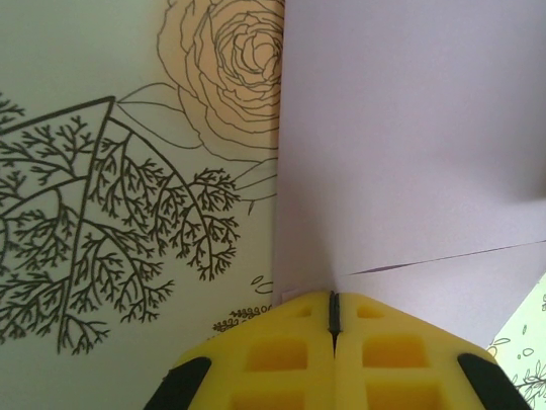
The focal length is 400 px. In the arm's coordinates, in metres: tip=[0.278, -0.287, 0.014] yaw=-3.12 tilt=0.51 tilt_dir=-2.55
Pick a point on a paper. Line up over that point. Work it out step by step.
Paper: at (440, 43)
Going straight down, the gripper lands at: (330, 308)
Error right in the picture ≈ 0.029 m
Error up in the picture ≈ 0.062 m
Picture right, in the arm's axes = (cos(yaw), sin(yaw)) = (cos(-3.12), sin(-3.12)) = (-1.000, -0.022)
Picture up, in the arm's axes = (-sin(yaw), cos(yaw)) = (0.022, -1.000)
Move = error right × picture right + error up × picture up = 0.029 × (-1.000, -0.022) + 0.062 × (0.022, -1.000) = (-0.028, -0.063) m
Target = tip + move = (0.278, -0.287) + (-0.028, -0.063) = (0.250, -0.350) m
Distance to move = √((-0.028)² + (-0.063)²) = 0.069 m
Lined up before the move (within 0.02 m)? 0.069 ≥ 0.02, so no
